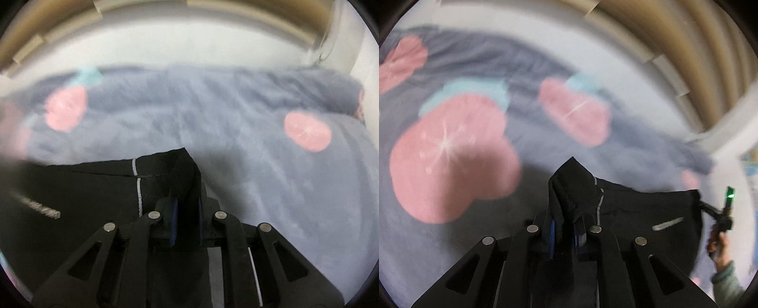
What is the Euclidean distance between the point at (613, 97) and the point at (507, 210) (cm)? 51.5 centimetres.
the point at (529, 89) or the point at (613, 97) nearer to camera The point at (529, 89).
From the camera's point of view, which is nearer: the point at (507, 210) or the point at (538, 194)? The point at (507, 210).
